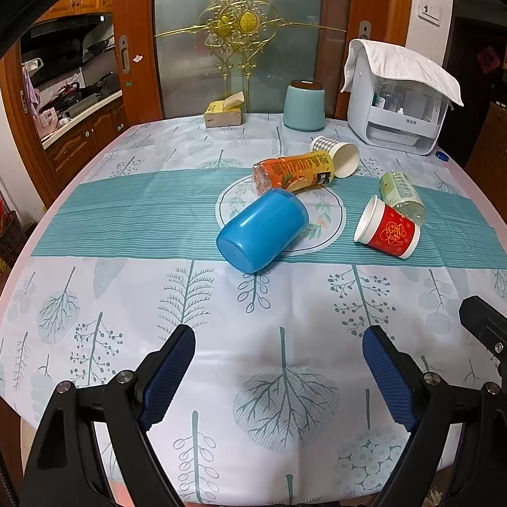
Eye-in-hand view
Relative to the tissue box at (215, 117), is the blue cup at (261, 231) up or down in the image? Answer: Down
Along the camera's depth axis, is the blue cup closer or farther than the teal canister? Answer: Closer
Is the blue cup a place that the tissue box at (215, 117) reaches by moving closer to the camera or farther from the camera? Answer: Closer
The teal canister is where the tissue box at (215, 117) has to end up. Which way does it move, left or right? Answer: Right
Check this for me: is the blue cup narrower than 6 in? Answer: Yes
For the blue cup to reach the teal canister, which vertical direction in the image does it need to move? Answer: Up
